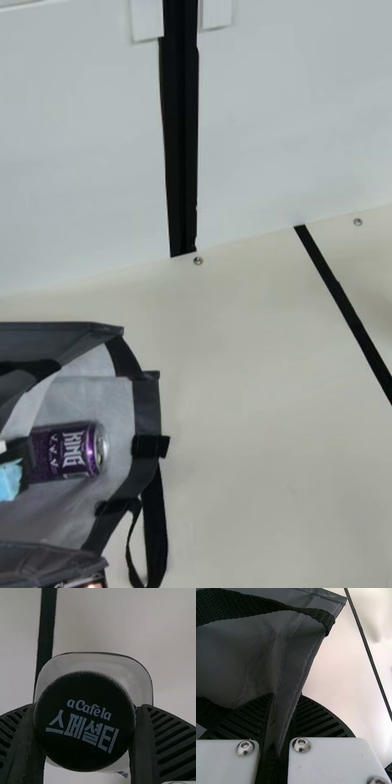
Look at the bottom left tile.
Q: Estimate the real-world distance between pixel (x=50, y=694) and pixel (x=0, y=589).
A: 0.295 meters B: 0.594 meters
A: A
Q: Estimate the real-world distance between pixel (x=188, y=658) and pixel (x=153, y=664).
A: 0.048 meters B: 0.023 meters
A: A
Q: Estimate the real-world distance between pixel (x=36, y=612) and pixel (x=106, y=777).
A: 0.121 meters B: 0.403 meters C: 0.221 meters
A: C
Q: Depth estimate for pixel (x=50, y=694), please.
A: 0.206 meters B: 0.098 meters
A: B
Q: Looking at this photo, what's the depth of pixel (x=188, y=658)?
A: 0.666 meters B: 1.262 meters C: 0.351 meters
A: C
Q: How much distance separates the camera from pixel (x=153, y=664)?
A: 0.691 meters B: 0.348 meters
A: B
